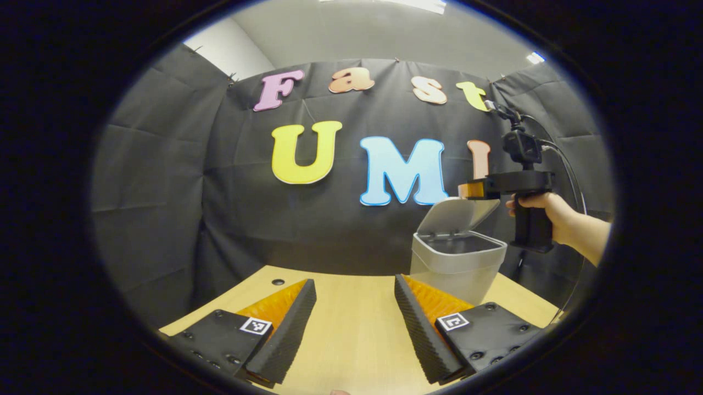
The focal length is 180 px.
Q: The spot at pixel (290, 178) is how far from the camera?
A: Looks like 0.835 metres.
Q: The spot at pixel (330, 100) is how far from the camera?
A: Looks like 0.824 metres.
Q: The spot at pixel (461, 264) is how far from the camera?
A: Looks like 0.298 metres.
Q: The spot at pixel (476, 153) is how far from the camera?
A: Looks like 0.753 metres.
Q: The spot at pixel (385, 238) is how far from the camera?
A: Looks like 0.797 metres.
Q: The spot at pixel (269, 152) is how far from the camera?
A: Looks like 0.847 metres.
